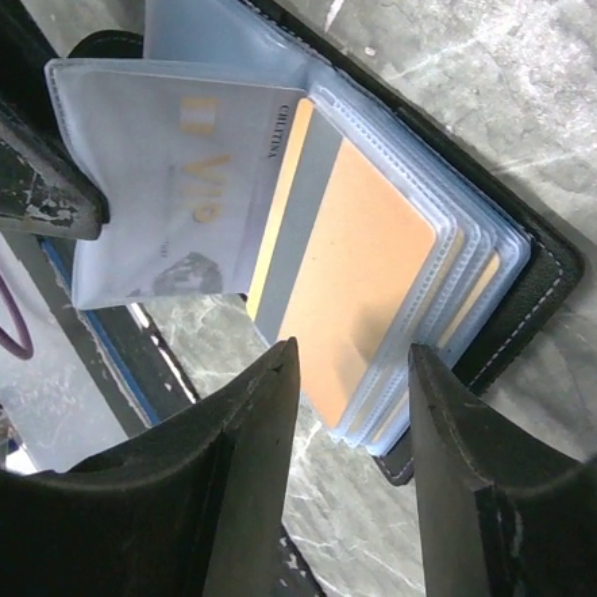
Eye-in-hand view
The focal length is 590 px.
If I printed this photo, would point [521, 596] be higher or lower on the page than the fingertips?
lower
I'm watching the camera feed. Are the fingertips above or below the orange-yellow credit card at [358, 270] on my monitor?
below
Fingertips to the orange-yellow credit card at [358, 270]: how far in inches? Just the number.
0.8
